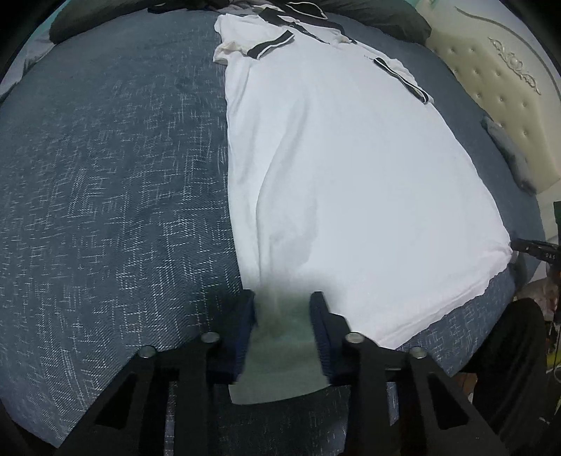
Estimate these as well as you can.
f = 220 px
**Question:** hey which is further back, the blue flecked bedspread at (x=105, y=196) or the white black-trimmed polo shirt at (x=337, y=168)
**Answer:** The farther one is the white black-trimmed polo shirt.

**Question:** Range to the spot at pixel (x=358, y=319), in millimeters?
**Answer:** I'd estimate 138 millimeters.

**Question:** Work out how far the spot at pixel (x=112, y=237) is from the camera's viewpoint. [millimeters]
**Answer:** Estimated at 122 millimeters.

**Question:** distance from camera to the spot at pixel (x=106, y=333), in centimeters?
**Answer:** Estimated at 9.9 centimeters.

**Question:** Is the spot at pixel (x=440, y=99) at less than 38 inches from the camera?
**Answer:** yep

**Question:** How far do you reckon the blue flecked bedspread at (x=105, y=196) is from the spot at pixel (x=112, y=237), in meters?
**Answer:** They're about 0.038 meters apart.

